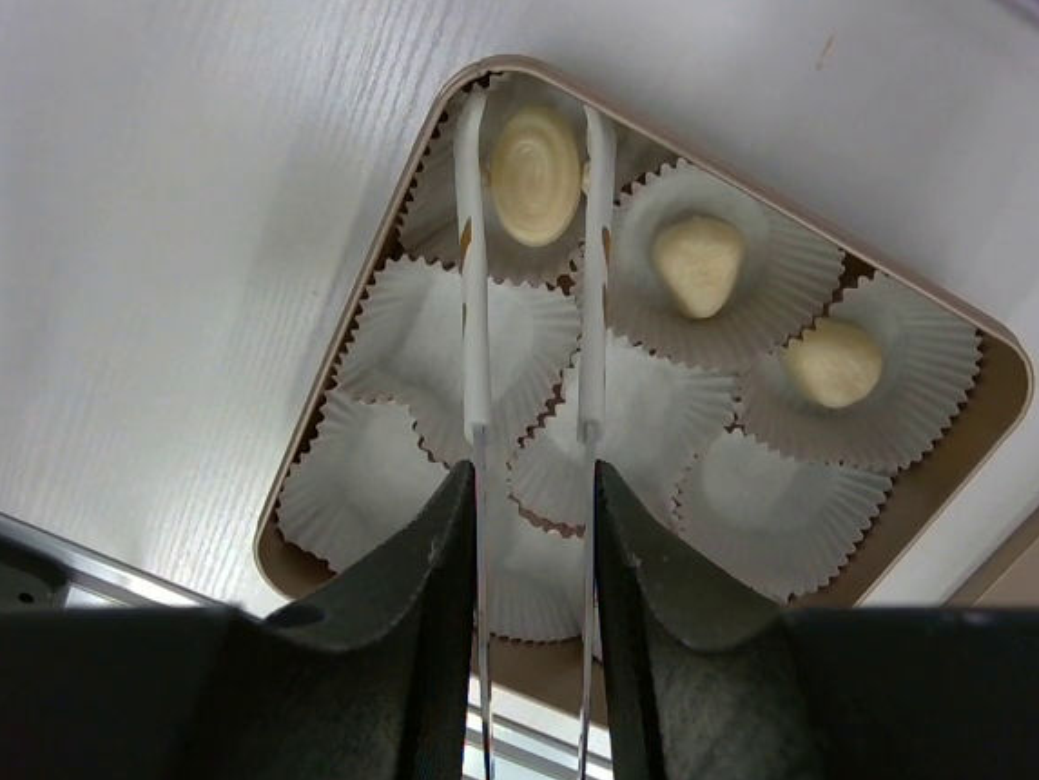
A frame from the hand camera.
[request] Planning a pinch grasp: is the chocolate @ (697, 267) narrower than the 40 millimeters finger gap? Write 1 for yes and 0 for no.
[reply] 1
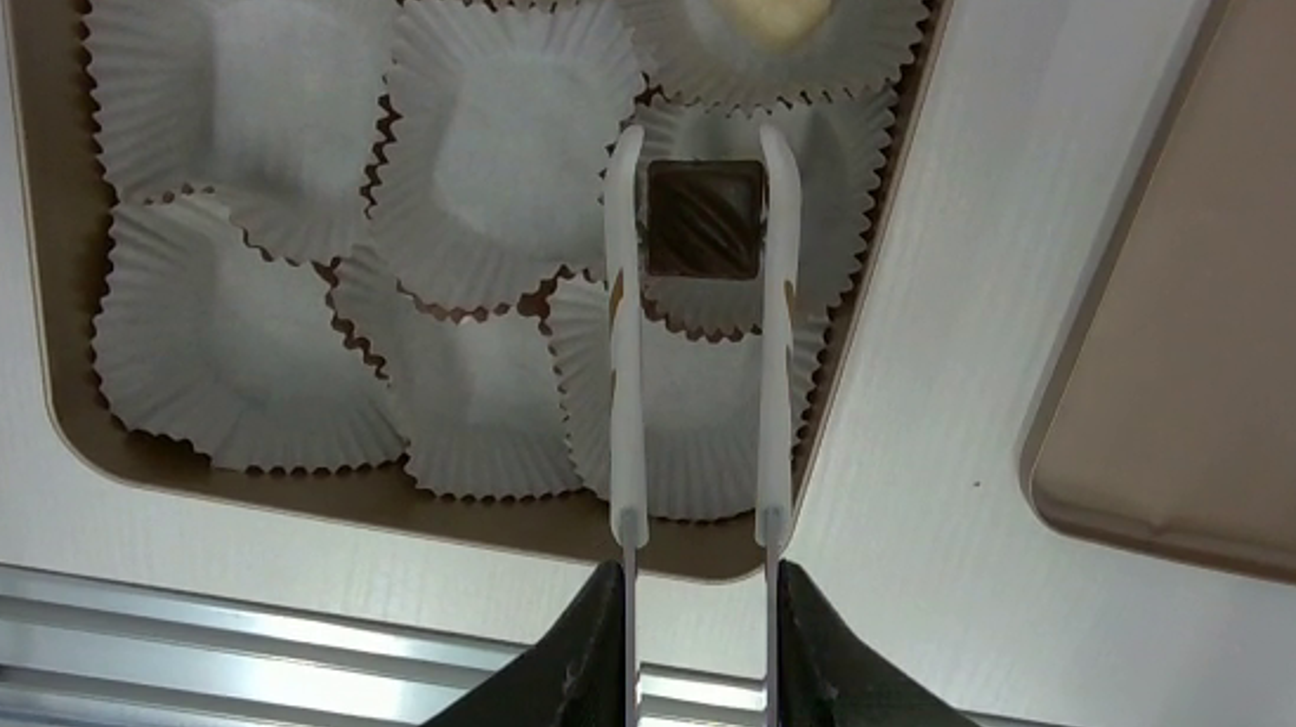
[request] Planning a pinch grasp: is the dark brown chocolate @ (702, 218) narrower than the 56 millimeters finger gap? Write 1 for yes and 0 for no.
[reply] 1
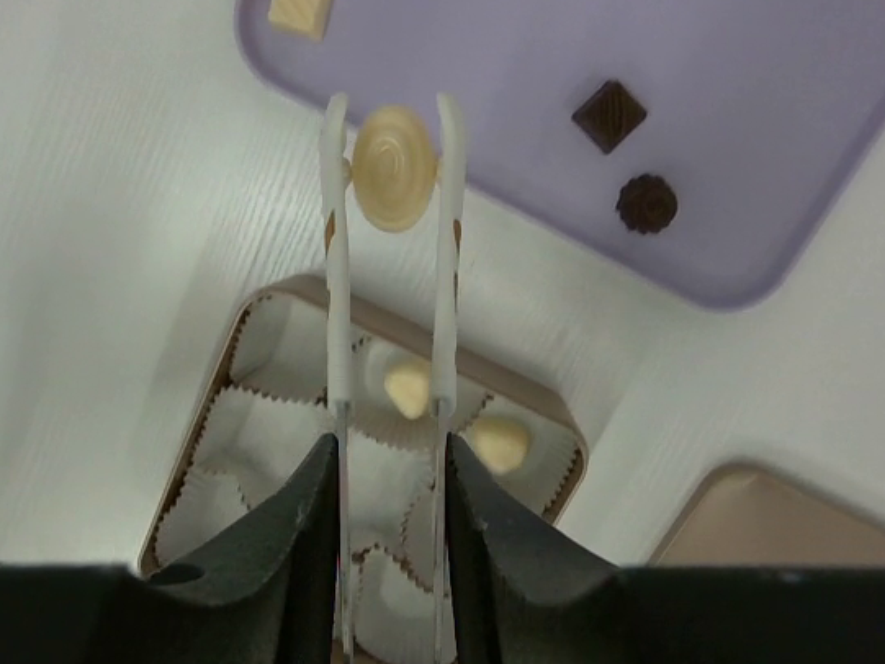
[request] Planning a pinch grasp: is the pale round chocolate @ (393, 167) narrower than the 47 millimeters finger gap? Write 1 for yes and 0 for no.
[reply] 1
